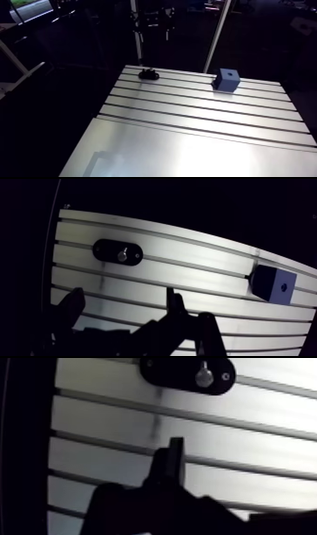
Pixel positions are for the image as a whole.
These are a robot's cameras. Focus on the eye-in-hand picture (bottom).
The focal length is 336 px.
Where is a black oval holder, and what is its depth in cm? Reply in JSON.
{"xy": [167, 366], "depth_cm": 35.4}
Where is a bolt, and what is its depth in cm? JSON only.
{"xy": [204, 374], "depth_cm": 31.4}
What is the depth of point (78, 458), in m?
0.372
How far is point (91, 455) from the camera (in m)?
0.373
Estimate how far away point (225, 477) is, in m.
0.386
